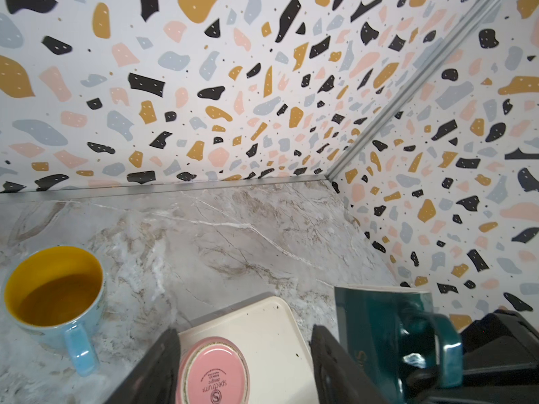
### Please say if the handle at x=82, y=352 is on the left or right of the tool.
Left

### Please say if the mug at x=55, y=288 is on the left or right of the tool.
Left

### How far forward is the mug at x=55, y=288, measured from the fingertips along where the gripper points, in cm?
About 18 cm

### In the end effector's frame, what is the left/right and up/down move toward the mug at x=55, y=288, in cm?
Left by 26 cm, then down by 14 cm

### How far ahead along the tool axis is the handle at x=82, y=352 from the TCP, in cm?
About 9 cm

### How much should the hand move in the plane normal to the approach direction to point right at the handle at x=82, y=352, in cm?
Left by 16 cm, then down by 13 cm

